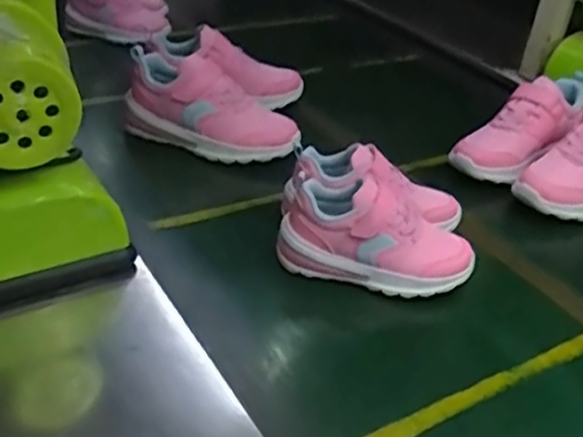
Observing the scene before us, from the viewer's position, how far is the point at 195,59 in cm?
87.6

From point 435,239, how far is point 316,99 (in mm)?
614

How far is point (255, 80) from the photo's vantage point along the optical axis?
0.993 m

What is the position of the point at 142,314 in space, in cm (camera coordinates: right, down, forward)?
(-12.8, 8.3, 58.0)

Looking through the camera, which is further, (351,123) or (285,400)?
(351,123)

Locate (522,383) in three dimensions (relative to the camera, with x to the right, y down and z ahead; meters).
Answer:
(0.204, 0.146, 0.596)

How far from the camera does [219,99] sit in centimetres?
85.2

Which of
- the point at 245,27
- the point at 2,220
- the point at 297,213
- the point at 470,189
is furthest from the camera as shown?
the point at 245,27

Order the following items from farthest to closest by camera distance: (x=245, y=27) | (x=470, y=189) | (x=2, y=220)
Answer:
(x=245, y=27) > (x=470, y=189) > (x=2, y=220)

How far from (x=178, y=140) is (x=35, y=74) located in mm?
365

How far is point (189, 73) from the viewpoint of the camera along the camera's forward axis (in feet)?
2.841

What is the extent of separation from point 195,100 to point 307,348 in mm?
365

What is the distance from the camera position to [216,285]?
27.45 inches

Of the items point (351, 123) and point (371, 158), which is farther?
point (351, 123)

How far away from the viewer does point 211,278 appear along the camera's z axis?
0.703 m

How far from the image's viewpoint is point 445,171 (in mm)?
904

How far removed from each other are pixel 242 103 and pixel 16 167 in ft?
1.201

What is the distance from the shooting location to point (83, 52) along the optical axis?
1.176 m

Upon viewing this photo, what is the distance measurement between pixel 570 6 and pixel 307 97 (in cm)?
45.7

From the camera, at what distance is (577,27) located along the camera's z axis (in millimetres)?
1095

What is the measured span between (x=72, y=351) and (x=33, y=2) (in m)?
0.325

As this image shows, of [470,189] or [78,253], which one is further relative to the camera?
[470,189]

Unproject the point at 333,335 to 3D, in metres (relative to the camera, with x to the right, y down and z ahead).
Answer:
(0.043, 0.119, 0.688)
